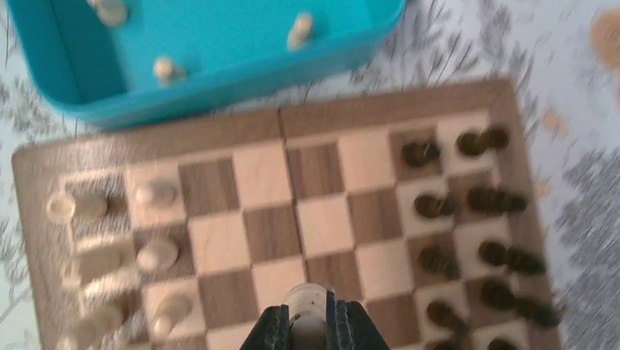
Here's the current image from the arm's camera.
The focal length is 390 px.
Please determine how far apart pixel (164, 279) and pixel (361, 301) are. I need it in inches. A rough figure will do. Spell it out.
Four inches.
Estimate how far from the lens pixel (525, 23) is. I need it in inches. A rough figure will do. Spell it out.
Ten inches.
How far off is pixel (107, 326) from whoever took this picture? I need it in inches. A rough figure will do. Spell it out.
Seven inches.
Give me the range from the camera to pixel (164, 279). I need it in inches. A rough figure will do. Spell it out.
Eight inches.
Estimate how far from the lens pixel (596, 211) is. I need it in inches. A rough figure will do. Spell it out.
Ten inches.
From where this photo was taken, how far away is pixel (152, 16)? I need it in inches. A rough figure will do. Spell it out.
Nine inches.
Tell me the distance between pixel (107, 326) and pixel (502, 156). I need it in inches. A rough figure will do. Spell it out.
Nine inches.
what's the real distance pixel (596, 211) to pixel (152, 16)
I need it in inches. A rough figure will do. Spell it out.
Twelve inches.
